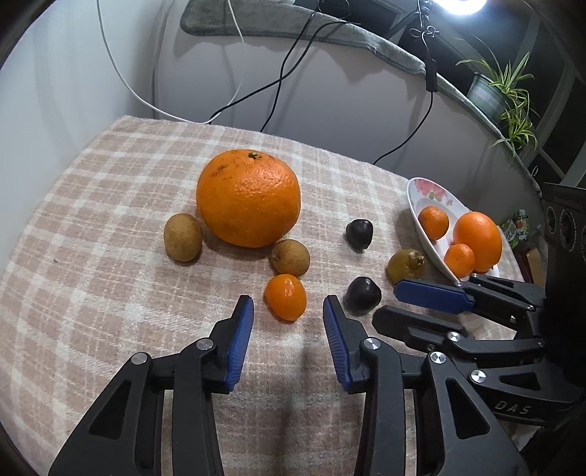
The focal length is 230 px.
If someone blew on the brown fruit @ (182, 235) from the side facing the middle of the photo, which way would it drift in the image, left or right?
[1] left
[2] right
[1] left
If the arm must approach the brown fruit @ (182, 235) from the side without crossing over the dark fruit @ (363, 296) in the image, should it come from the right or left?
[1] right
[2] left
[2] left
